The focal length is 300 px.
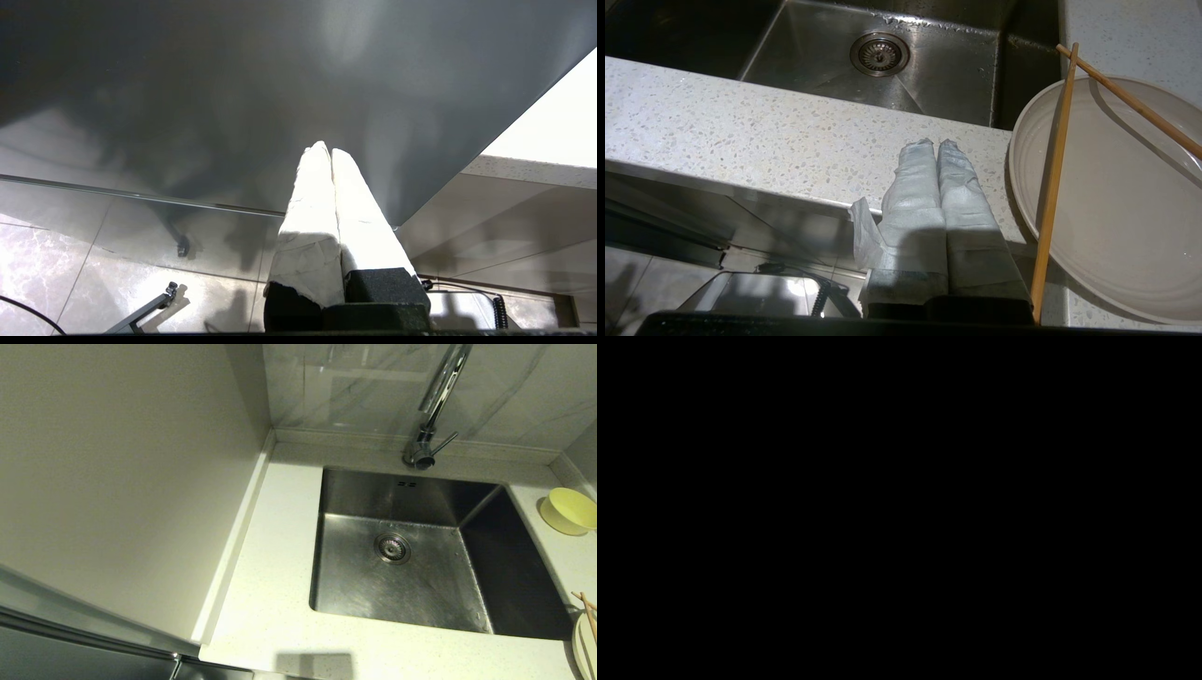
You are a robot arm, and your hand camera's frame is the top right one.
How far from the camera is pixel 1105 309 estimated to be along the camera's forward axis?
20.3 cm

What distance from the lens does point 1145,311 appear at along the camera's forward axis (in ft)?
0.593

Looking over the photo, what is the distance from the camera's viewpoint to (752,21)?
1.833 ft
